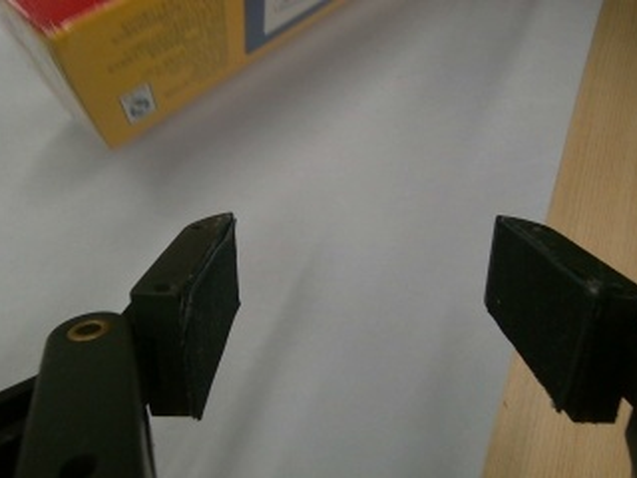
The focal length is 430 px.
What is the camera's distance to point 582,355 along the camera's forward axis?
7.2cm

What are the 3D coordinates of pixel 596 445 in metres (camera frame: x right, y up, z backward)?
(0.121, -0.089, -0.185)

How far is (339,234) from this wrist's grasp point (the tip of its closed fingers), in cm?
8.1

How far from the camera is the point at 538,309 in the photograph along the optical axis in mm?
84

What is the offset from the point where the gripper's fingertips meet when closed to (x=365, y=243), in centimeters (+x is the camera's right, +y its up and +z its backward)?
(1.0, 0.0, -8.2)

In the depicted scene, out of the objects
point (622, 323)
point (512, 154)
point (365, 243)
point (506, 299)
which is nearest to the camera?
point (622, 323)

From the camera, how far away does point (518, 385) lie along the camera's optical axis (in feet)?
0.614

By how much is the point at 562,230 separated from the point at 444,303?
0.095 meters

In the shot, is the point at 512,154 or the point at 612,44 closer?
the point at 512,154

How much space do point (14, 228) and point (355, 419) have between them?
154mm

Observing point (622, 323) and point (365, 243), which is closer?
point (622, 323)

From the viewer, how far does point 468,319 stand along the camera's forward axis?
188 mm

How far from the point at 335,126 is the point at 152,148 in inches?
3.38

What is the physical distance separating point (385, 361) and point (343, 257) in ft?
0.153

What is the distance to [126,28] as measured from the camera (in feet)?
0.466

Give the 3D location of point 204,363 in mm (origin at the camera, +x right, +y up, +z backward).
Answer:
(-21, -23, -80)

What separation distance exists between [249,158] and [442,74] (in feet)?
0.390

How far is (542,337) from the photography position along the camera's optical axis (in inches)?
3.23

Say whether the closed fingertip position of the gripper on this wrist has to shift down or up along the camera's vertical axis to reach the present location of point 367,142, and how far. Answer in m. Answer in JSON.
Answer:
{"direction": "up", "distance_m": 0.049}

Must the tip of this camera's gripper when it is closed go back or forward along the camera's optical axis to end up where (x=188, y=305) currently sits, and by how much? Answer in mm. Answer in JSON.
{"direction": "back", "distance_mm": 39}

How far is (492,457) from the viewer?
0.569ft

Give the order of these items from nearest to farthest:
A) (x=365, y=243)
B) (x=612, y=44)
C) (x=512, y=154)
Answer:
(x=365, y=243) < (x=512, y=154) < (x=612, y=44)

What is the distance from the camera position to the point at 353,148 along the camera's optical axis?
0.210m

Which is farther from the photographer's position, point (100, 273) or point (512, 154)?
point (512, 154)

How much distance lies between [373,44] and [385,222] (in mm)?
105

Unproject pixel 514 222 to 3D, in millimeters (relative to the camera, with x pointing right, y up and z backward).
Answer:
(44, 4, -97)

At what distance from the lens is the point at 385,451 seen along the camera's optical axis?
0.164 m
